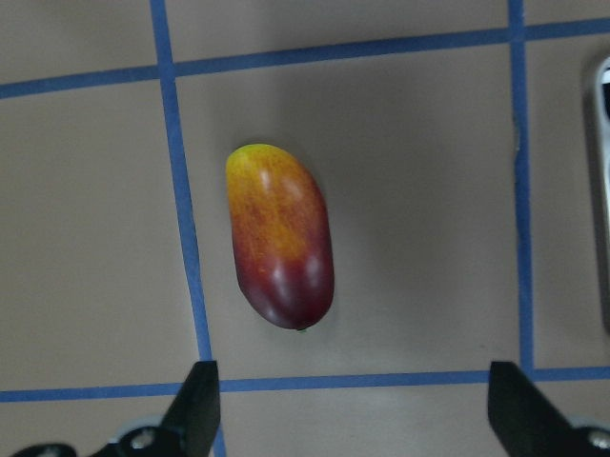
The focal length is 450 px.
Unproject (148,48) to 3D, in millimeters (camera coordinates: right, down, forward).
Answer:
(-113, -123, 305)

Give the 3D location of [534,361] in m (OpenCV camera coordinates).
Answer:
(0.167, 0.101, 0.335)

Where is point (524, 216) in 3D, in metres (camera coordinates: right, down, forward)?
(0.149, -0.008, 0.313)

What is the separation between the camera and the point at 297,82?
1.001 feet

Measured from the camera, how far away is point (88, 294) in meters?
0.34

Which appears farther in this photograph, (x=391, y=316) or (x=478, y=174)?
(x=391, y=316)

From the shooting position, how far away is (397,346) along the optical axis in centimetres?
33.9

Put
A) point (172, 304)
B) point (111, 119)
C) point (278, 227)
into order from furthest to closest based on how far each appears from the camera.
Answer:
point (172, 304) > point (111, 119) > point (278, 227)

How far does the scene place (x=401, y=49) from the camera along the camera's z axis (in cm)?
29.7

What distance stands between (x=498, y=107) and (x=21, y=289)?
0.38 meters

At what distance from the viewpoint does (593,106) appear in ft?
0.94

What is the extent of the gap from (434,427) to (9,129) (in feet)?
1.28

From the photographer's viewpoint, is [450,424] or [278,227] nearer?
[278,227]

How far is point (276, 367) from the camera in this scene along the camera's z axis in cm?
34.9

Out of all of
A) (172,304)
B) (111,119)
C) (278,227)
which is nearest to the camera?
(278,227)

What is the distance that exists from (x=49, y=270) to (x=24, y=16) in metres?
0.18

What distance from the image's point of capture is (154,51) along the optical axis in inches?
12.01

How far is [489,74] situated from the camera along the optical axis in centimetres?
29.7

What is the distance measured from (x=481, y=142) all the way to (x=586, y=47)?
88 millimetres

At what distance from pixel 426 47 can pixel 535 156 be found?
4.13 inches

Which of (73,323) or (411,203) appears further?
(73,323)

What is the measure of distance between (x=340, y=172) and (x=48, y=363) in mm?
281

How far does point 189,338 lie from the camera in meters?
0.35
